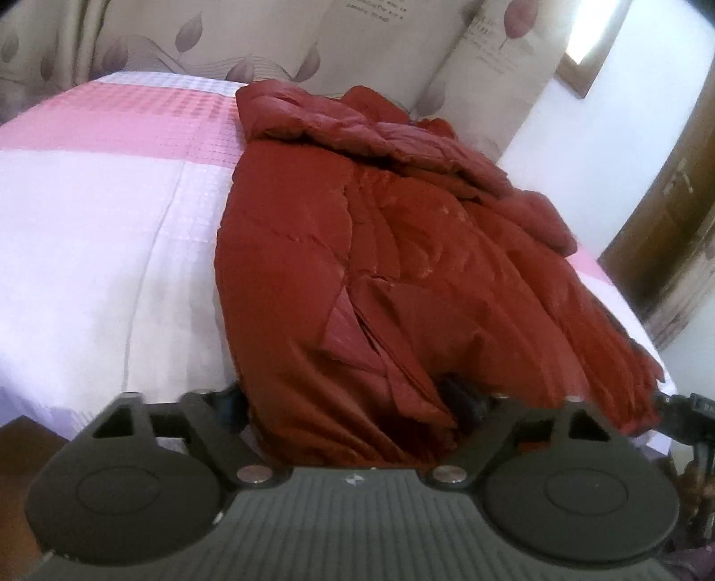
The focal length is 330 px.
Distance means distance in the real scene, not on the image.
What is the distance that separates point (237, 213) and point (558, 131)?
0.856 meters

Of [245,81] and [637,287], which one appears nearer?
[245,81]

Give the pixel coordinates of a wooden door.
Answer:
(674, 250)

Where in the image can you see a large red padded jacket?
(402,241)

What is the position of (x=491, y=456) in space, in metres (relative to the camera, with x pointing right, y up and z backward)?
(0.032, -0.036, -0.066)

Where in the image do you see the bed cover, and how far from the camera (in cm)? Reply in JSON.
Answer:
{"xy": [111, 233], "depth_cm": 16.9}

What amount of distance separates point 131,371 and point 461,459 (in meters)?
0.134

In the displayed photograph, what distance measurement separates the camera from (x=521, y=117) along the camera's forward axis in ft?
1.988

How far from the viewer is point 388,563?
40 millimetres

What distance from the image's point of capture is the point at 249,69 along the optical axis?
0.512 meters

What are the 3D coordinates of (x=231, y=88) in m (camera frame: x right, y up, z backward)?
(-0.216, 0.372, -0.481)

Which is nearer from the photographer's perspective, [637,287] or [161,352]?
[161,352]

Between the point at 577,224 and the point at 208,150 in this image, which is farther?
the point at 577,224

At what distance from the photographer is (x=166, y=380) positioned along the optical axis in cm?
12.7

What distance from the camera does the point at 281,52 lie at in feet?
1.612

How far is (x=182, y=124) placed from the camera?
311 millimetres

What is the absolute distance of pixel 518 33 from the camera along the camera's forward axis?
44.6 cm

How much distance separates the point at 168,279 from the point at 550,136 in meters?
0.885

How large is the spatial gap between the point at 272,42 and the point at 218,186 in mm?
451

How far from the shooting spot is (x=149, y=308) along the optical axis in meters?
0.147
